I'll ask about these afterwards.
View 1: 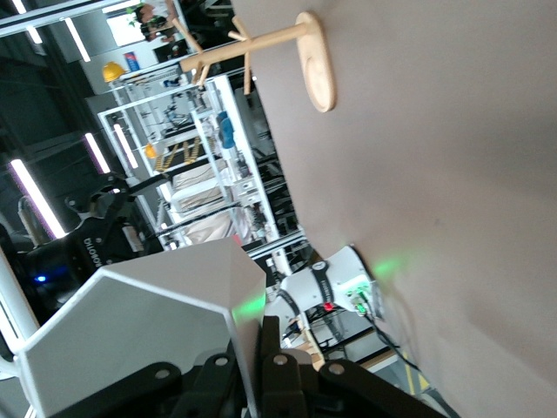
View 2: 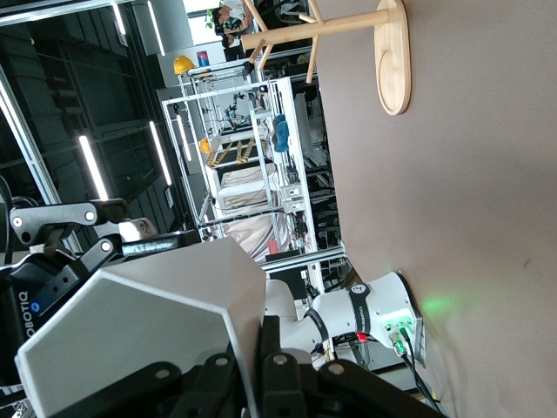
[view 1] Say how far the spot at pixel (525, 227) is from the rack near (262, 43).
23.4 inches
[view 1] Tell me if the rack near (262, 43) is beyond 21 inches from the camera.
yes
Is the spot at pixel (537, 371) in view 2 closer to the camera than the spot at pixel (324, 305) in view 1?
yes
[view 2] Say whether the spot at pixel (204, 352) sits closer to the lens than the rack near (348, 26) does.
yes
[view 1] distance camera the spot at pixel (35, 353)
4.9 inches
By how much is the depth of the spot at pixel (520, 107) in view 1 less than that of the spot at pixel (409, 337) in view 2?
20.2 inches
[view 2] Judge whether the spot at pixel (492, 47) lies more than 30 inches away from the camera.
no
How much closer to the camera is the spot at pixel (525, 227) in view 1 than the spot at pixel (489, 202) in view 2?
3.4 inches
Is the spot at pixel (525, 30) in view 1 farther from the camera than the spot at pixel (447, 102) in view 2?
no
